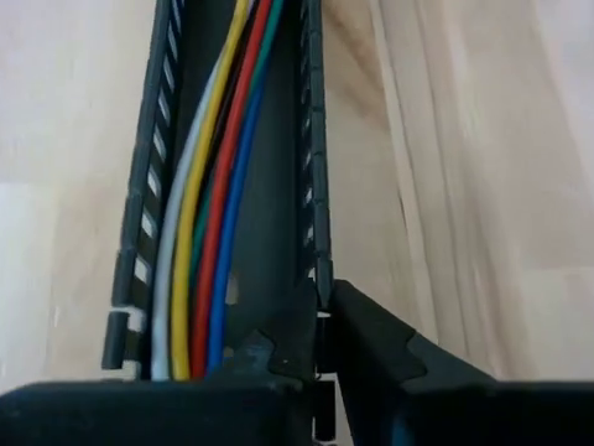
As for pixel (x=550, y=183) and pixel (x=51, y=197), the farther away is pixel (x=550, y=183).
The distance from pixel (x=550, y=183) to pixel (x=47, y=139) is 221 mm.
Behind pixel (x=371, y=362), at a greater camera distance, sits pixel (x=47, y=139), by 92 mm.
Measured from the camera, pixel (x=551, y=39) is 214 mm away.
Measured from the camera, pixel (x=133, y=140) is 164 mm away.
